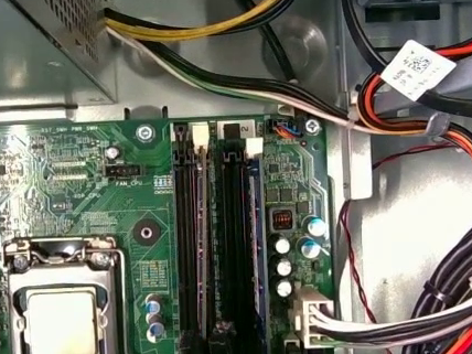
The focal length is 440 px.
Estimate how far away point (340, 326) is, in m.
0.158
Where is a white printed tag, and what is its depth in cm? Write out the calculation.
Location: (418, 68)
Edges: (397, 55), (436, 84)
Size in pixels = √((436 − 397)² + (84 − 55)²) = 49 px
Real size ≈ 1.3 cm
Depth = focal length × real size ÷ size in pixels = 440 × 1.3 ÷ 49 = 11.7 cm
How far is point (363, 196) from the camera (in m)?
0.195
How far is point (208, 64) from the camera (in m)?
0.200
